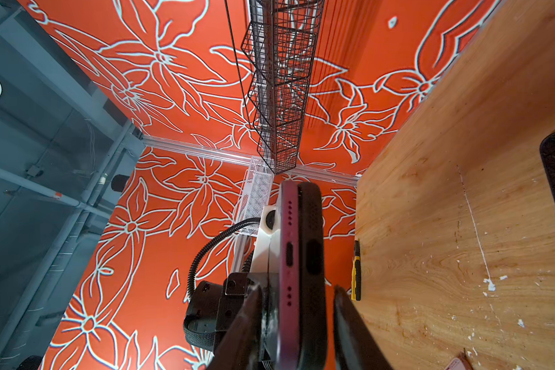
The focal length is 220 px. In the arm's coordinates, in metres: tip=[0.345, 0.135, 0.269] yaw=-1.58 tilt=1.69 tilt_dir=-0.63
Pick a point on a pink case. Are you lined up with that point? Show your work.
Pink case: pixel (288, 350)
Where the gripper would land if lowered straight down: right of the image
Offset right in the image ≈ -0.009 m
Offset up in the image ≈ -0.019 m
Image right, in the arm's axes = (cos(yaw), sin(yaw)) = (cos(-1.58), sin(-1.58)) = (-0.009, -1.000)
Image up, in the arm's axes = (-sin(yaw), cos(yaw)) = (1.000, -0.009)
Move = offset right × image right + offset up × image up = -0.009 × (-0.009, -1.000) + (-0.019) × (1.000, -0.009) = (-0.019, 0.009) m
Goal = tip + move = (0.345, 0.135) + (-0.019, 0.009) = (0.326, 0.144) m
Distance to move = √((-0.019)² + 0.009²) = 0.021 m
Lined up (within 0.02 m)? 0.021 ≥ 0.02, so no
